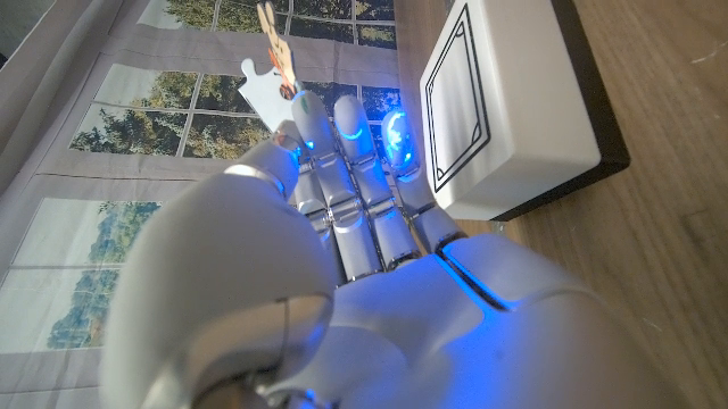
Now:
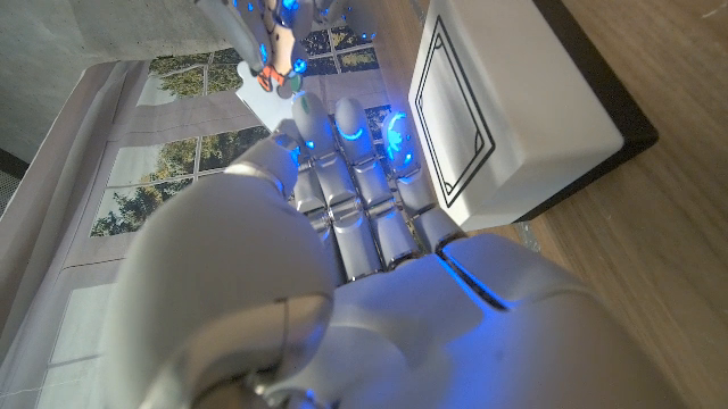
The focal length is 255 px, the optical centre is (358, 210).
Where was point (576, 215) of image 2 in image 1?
[546, 222]
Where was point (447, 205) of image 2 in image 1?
[436, 190]
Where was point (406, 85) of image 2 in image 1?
[419, 72]
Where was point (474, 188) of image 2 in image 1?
[464, 175]
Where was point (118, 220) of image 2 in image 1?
[102, 139]
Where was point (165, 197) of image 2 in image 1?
[155, 126]
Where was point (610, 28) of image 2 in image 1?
[614, 56]
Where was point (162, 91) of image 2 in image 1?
[167, 14]
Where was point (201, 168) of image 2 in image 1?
[198, 106]
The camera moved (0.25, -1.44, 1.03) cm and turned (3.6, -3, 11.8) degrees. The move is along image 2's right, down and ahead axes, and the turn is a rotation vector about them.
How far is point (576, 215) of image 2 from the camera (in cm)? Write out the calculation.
In image 1: (546, 222)
Lens distortion: small
Corrected for the turn = (546, 222) rotated by (-3.6, 3, -11.8) degrees = (567, 197)
Disparity in y = 197 - 215 = -18 px
Pixels from centre = 197 - 210 = -13 px
Depth = (focal length · move down - pixels from centre · move ahead) / disparity = (255 · (-1.44) - (-13) · 1.03) / (-18) = (-367.2 - (-13.39)) / (-18) = -353.81 / (-18) = 19.7 cm
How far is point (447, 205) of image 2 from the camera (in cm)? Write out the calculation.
In image 1: (436, 190)
Lens distortion: small
Corrected for the turn = (436, 190) rotated by (-3.6, 3, -11.8) degrees = (446, 189)
Disparity in y = 189 - 205 = -16 px
Pixels from centre = 189 - 210 = -21 px
Depth = (focal length · move down - pixels from centre · move ahead) / disparity = (255 · (-1.44) - (-21) · 1.03) / (-16) = (-367.2 - (-21.63)) / (-16) = -345.57 / (-16) = 21.6 cm
